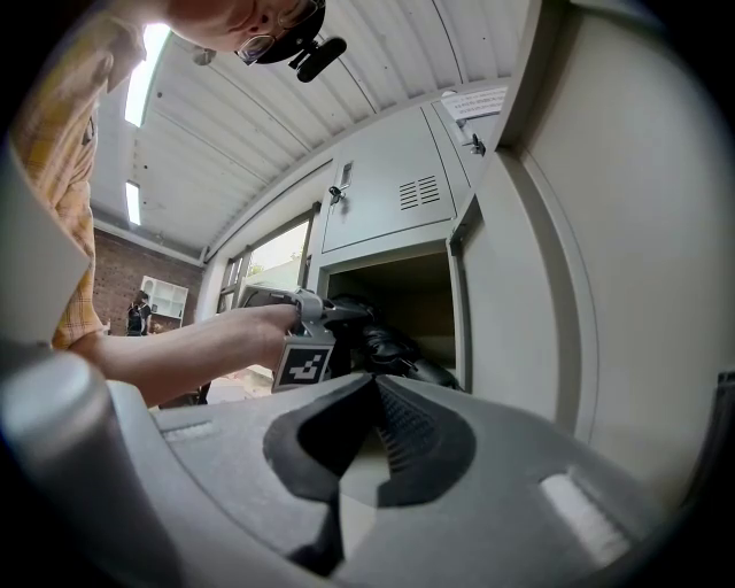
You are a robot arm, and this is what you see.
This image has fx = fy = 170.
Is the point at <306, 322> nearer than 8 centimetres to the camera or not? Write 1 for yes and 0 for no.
0
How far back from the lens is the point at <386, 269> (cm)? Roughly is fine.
Roughly 37 centimetres.
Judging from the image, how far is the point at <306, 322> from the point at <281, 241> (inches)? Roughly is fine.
Roughly 91 inches.
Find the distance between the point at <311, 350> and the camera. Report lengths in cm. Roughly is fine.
Roughly 15 centimetres.
